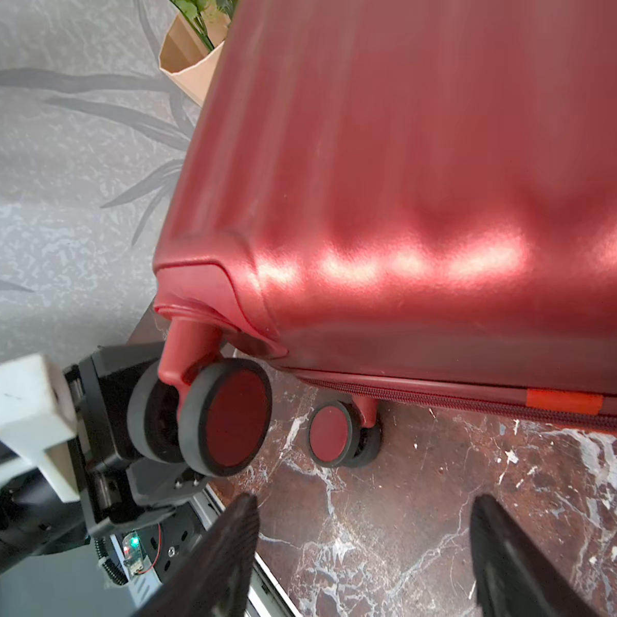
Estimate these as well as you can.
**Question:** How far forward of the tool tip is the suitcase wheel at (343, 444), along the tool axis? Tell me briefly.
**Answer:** Around 163 millimetres to go.

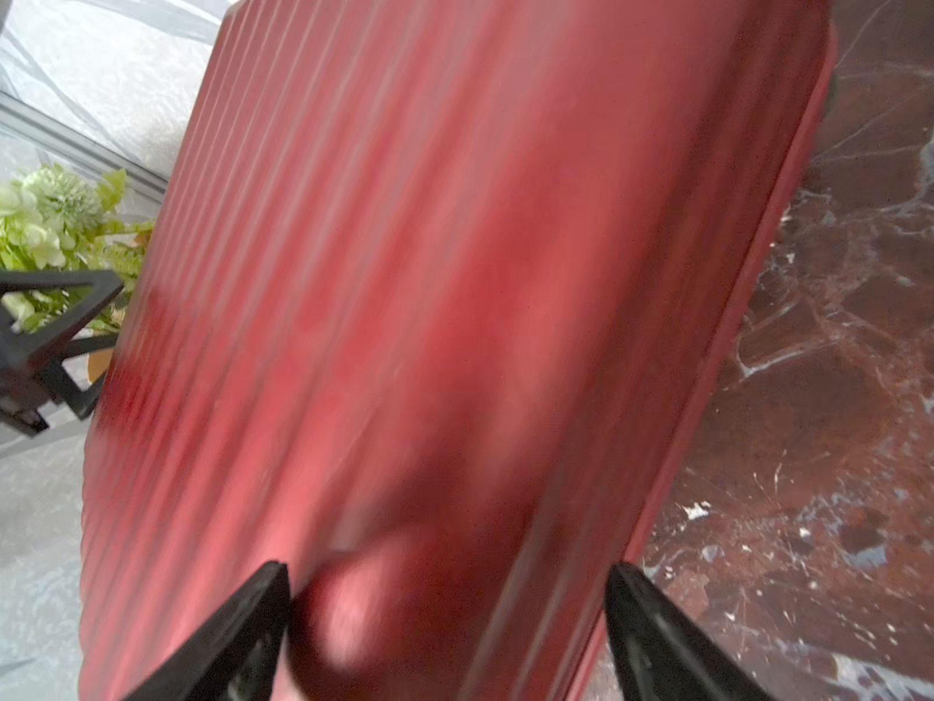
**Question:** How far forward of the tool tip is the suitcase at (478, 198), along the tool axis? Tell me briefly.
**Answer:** Around 33 millimetres to go.

